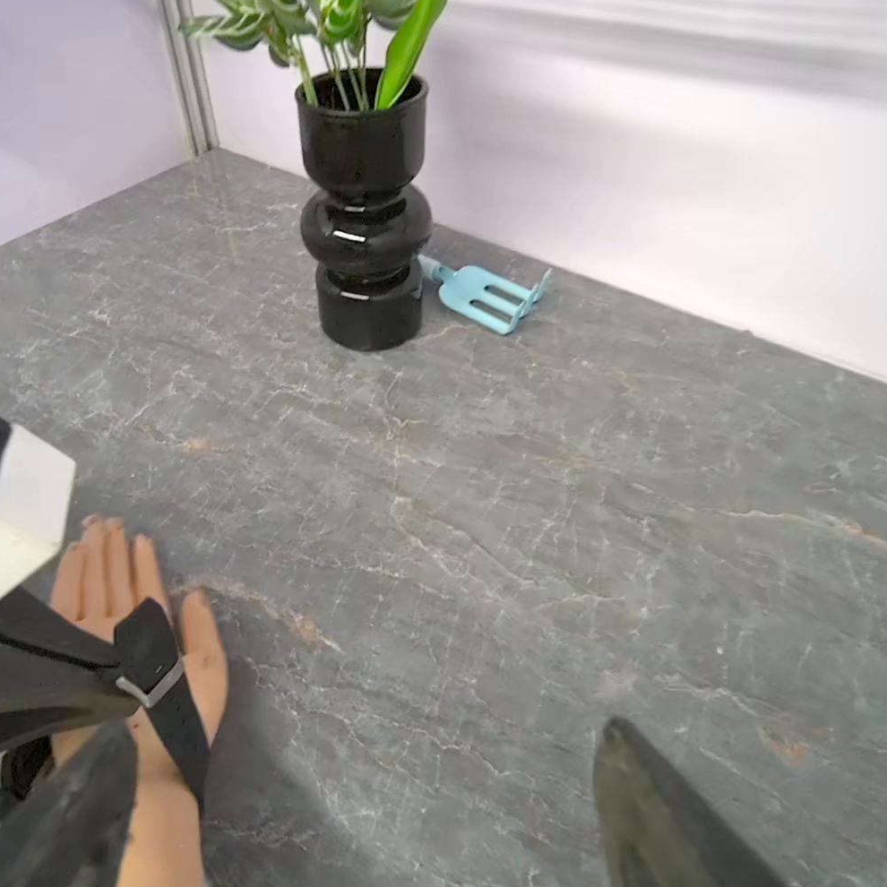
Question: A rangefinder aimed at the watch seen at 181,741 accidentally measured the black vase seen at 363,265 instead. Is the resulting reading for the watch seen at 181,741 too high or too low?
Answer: Too high.

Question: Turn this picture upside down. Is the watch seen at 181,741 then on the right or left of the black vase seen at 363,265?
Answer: Right.

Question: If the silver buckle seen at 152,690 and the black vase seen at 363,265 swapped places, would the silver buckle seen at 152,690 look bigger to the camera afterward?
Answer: No.

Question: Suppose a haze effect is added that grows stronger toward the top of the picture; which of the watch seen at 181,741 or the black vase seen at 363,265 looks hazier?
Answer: The black vase.

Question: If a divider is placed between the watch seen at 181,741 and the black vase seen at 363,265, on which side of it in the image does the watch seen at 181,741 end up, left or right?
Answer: Left.

